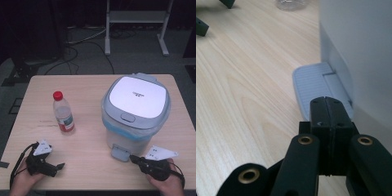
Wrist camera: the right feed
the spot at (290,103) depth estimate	7.1 inches
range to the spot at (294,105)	7.0 inches
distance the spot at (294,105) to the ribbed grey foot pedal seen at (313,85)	1.4 inches
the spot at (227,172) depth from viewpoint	5.6 inches
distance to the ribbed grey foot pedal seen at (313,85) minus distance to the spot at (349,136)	3.3 inches
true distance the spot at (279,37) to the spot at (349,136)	8.7 inches
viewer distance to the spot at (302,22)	11.1 inches
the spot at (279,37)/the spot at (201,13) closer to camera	the spot at (279,37)
